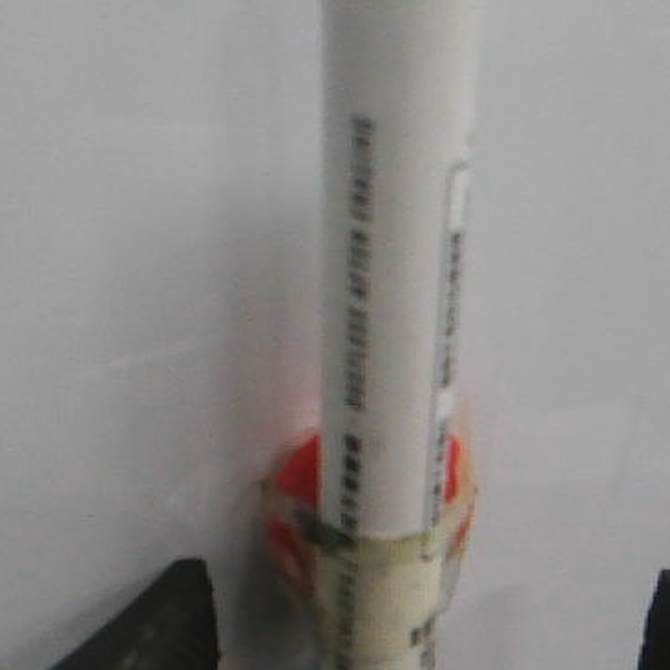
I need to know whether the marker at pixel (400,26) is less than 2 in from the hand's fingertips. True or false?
false
